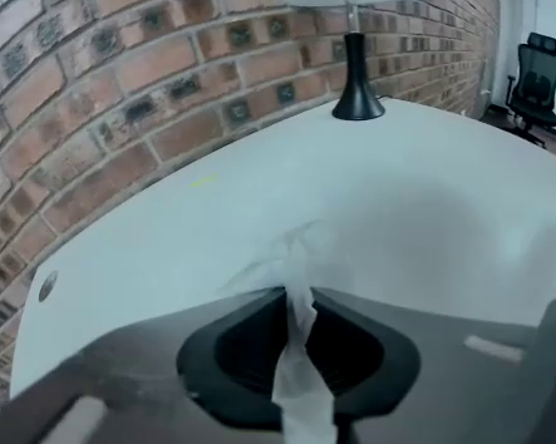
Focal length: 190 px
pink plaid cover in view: no
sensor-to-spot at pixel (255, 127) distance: 32 cm
